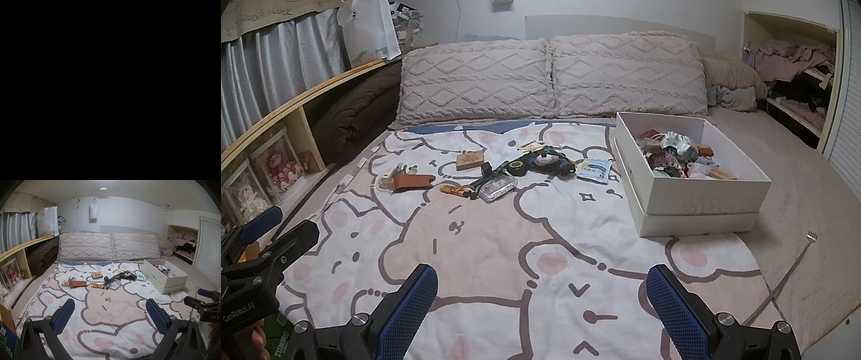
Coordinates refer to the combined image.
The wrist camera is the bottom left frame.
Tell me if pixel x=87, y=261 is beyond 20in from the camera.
yes
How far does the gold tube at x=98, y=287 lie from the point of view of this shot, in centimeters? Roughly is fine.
Looks like 50cm.
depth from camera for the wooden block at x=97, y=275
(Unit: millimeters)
611mm from the camera.
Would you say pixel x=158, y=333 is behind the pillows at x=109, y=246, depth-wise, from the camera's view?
no
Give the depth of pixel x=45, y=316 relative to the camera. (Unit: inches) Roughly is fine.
Looks like 10in.
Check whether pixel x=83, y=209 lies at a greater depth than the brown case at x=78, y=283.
yes
